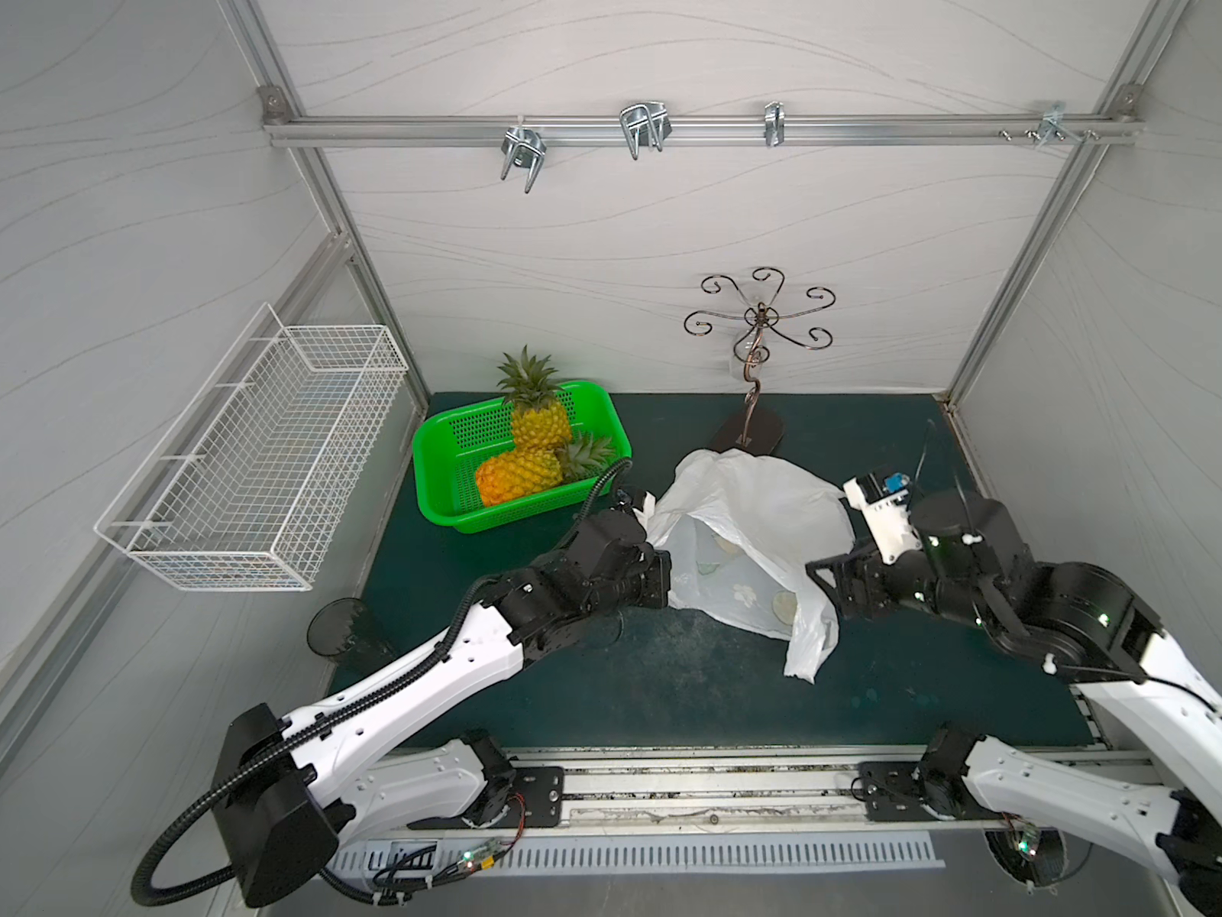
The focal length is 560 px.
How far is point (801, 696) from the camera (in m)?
0.838
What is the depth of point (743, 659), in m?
0.872
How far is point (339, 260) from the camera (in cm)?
90.7
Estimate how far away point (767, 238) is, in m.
0.992
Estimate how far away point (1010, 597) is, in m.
0.443
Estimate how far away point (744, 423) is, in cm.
109.7
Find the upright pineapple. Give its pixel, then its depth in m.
(541, 423), 1.022 m
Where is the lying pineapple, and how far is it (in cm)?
(503, 477), 96.6 cm
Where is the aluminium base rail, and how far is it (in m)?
(528, 785), 0.762 m
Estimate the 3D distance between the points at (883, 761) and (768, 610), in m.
0.257
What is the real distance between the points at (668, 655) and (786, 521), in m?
0.286
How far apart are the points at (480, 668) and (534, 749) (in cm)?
41.5
